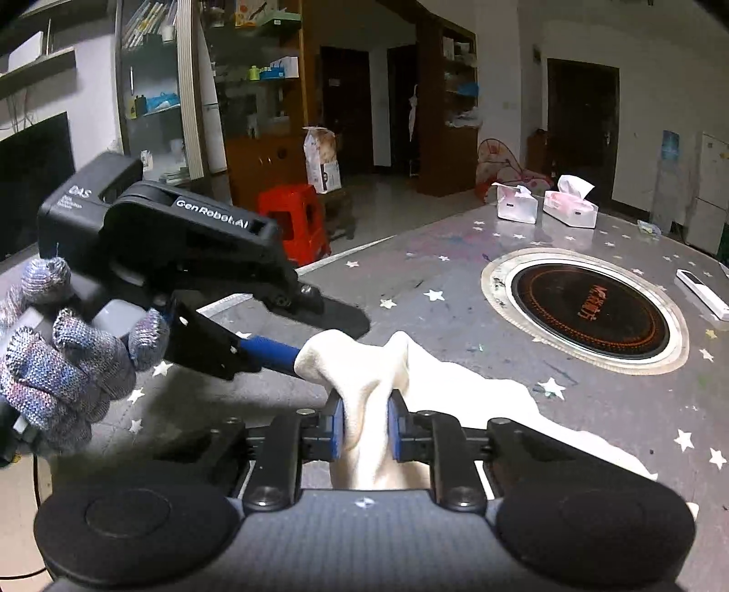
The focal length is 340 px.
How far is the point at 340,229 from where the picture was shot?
2475 millimetres

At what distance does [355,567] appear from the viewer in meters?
0.040

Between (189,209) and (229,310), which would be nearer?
(189,209)

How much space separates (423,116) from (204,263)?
4.035 m

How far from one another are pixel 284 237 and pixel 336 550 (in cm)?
199.3

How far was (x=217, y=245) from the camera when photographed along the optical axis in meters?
0.130

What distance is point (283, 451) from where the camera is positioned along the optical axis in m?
0.072

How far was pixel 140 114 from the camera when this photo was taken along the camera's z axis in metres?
1.120

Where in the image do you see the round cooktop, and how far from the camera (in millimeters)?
(588, 309), 361 millimeters

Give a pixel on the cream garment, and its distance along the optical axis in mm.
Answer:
[364, 409], 140 mm

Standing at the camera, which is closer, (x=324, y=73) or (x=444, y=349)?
(x=444, y=349)

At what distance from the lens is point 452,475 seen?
0.205ft

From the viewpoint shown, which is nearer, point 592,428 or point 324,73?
point 592,428

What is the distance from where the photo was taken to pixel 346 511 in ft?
0.177

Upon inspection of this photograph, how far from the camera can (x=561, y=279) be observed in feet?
1.410

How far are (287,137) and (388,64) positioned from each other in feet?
9.741

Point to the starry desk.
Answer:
[433,278]

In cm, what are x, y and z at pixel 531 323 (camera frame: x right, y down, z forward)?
(18.3, 0.8, 33.9)

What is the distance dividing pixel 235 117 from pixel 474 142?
2.967 meters

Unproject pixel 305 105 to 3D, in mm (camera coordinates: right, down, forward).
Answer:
(-415, -1494, 2046)
